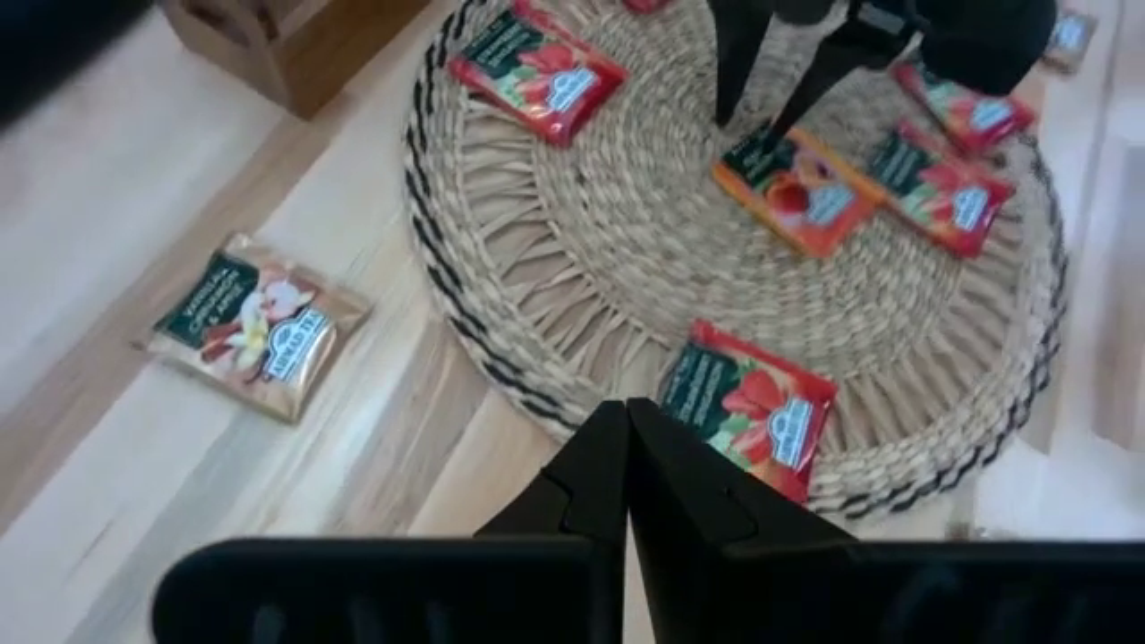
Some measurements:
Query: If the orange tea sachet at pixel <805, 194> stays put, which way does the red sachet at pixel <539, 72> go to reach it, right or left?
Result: Right.
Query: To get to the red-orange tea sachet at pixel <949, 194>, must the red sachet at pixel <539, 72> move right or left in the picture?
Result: Right.
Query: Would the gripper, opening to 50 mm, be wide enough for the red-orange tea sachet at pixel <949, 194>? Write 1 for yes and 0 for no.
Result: 0
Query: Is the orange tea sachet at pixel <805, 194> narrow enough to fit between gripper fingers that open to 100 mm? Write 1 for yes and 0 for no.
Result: 1
